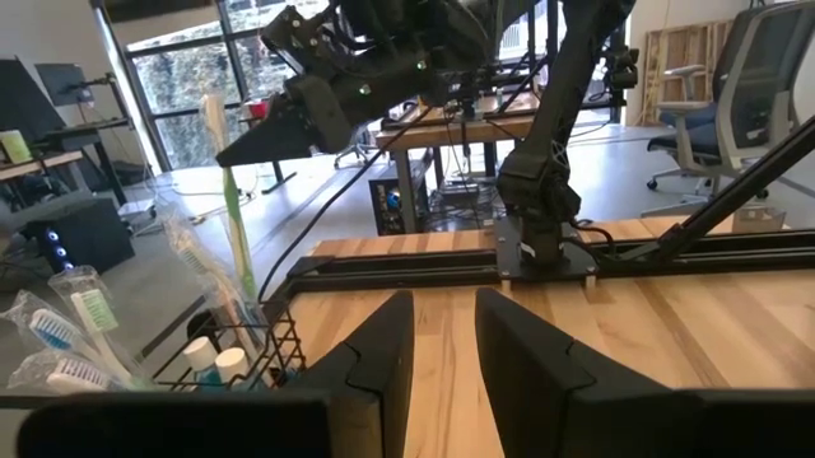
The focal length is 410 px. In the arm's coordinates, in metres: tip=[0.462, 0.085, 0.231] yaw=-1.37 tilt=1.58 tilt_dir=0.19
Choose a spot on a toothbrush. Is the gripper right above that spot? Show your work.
Toothbrush: at (89, 300)
Where the gripper would land: below the picture
Offset right in the picture ≈ -0.225 m
Offset up in the picture ≈ 0.137 m
Picture right, in the arm's axes = (cos(yaw), sin(yaw)) = (cos(-1.37), sin(-1.37)) = (0.199, -0.980)
Picture up, in the arm's axes = (-sin(yaw), cos(yaw)) = (0.980, 0.199)
Move = offset right × picture right + offset up × picture up = -0.225 × (0.199, -0.980) + 0.137 × (0.980, 0.199) = (0.089, 0.248) m
Target = tip + move = (0.462, 0.085) + (0.089, 0.248) = (0.551, 0.333) m
Distance to move = √(0.089² + 0.248²) = 0.263 m
Lined up (within 0.02 m)? 0.263 ≥ 0.02, so no
